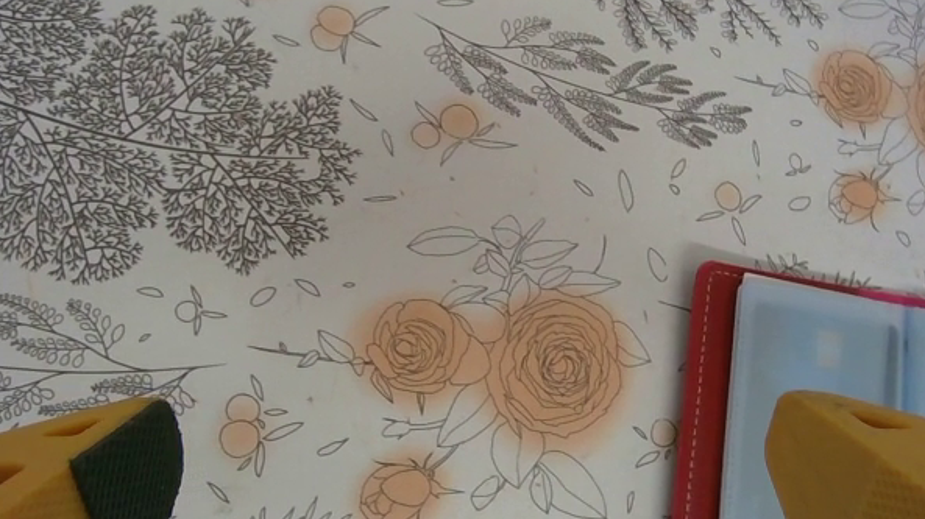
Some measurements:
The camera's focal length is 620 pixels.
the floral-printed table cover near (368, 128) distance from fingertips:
11 centimetres.
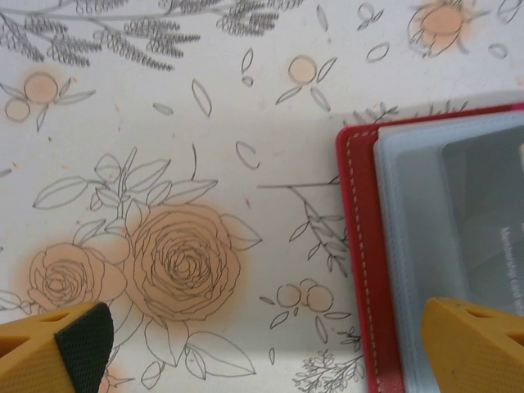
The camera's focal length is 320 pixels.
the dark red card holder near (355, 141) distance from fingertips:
6 centimetres.
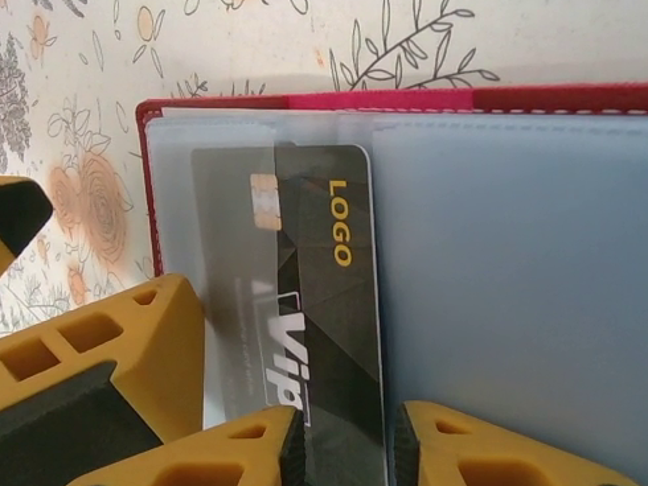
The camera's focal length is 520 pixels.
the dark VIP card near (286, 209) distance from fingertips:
4 centimetres.
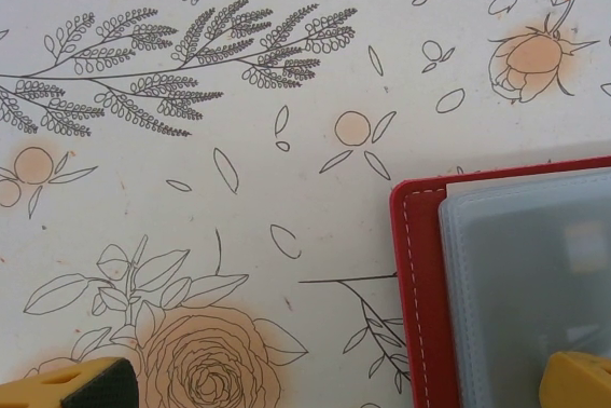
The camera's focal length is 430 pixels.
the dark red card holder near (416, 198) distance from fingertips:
5 centimetres.
